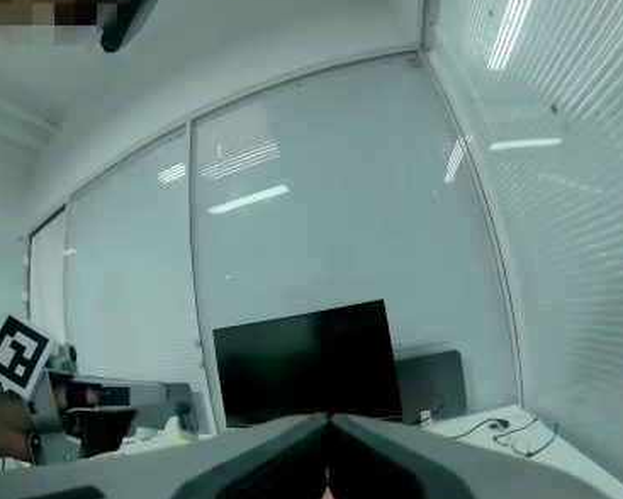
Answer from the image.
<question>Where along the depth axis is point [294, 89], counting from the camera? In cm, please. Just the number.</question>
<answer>123.6</answer>
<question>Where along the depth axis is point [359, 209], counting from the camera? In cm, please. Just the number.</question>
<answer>98.9</answer>
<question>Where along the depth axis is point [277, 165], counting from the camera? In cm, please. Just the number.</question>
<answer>113.8</answer>
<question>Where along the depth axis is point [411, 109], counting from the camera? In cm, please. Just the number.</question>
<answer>104.0</answer>
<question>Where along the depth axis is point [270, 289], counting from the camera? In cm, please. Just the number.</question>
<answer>100.8</answer>
